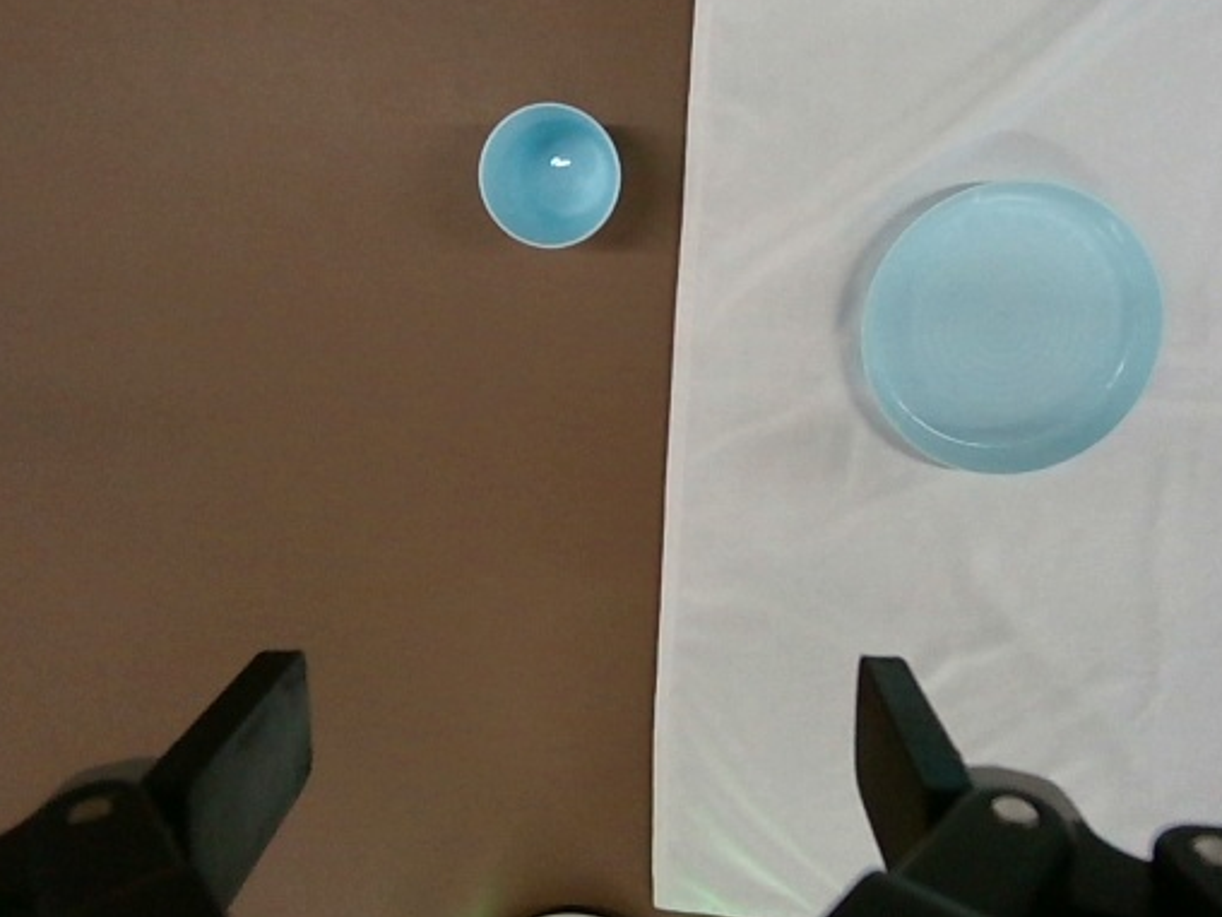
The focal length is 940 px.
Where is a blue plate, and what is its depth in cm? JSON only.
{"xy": [1011, 323], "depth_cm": 58.3}
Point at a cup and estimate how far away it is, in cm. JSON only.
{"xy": [554, 174], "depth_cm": 57.5}
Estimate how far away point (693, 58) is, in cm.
56.3
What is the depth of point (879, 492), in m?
0.612
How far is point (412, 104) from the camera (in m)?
0.575
